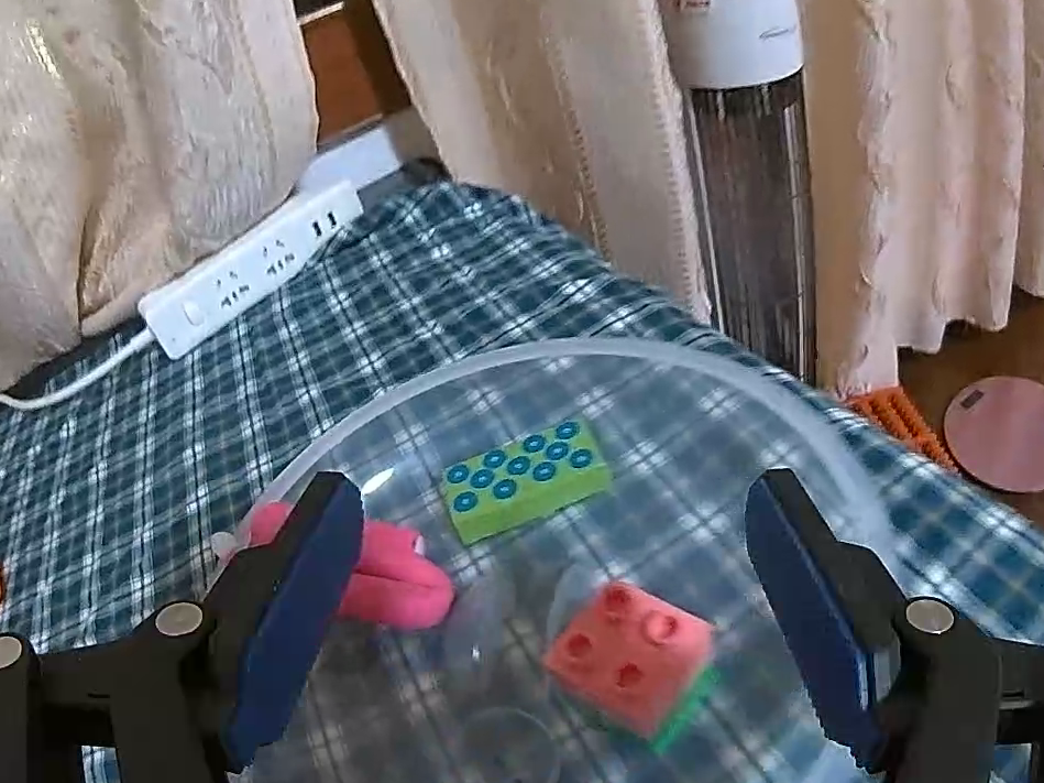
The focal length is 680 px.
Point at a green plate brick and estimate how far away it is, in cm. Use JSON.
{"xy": [502, 488], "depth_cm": 24.3}
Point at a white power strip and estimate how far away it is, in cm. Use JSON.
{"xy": [270, 254], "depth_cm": 46.0}
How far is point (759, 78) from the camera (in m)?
0.522
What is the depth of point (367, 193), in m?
0.576
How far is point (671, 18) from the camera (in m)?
0.505
